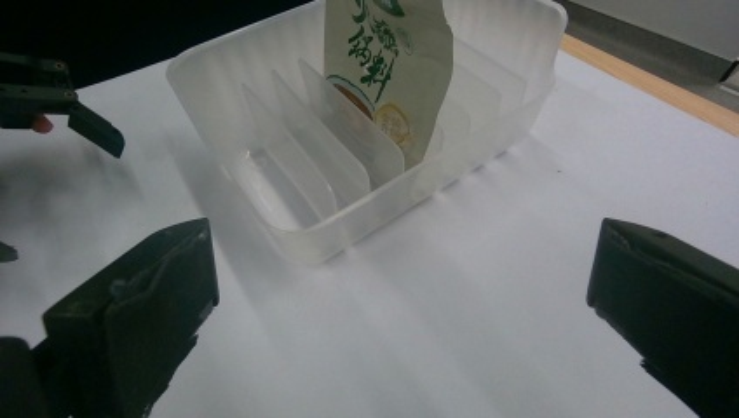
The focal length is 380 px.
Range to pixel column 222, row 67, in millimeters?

260 millimeters

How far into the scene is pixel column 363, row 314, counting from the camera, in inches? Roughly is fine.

9 inches

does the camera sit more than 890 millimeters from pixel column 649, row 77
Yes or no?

no

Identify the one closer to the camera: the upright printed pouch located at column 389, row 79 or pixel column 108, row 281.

pixel column 108, row 281

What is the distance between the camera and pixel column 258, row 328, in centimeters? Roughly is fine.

22 centimeters

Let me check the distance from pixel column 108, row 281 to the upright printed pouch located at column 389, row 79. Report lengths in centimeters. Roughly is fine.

19 centimeters

